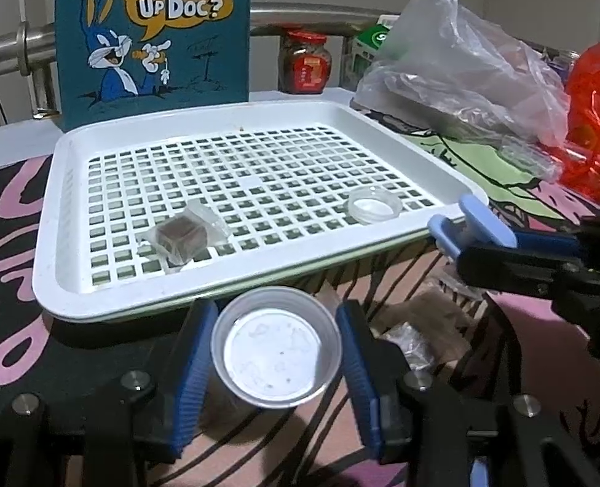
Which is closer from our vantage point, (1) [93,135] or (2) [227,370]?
(2) [227,370]

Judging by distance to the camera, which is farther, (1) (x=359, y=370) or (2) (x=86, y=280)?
(2) (x=86, y=280)

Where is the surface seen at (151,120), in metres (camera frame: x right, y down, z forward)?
(-0.147, -0.121, 0.341)

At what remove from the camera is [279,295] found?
0.13 meters

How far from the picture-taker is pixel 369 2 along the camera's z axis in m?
1.65

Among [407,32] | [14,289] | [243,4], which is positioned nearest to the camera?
[14,289]

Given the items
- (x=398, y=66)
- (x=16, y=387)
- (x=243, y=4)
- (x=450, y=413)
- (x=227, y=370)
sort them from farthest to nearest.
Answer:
1. (x=398, y=66)
2. (x=243, y=4)
3. (x=16, y=387)
4. (x=227, y=370)
5. (x=450, y=413)

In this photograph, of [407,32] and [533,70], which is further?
[407,32]

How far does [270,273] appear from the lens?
0.19 m

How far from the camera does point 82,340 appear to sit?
0.17 metres

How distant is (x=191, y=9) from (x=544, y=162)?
1.575 ft

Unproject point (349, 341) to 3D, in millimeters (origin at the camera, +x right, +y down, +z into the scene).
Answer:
(14, 27, 103)

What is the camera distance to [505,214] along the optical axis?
31.9 centimetres

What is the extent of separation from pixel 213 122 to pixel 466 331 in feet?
1.01

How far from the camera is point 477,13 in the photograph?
1.95 metres

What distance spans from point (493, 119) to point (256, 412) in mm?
453

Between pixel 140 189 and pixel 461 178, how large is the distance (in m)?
0.26

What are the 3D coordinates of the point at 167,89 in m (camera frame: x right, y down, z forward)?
(-0.170, -0.197, 0.437)

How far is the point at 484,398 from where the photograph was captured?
0.17 metres

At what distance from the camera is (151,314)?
0.18 m

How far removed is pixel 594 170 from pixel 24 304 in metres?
0.57

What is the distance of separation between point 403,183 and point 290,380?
0.25 m

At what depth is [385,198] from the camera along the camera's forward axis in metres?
0.30
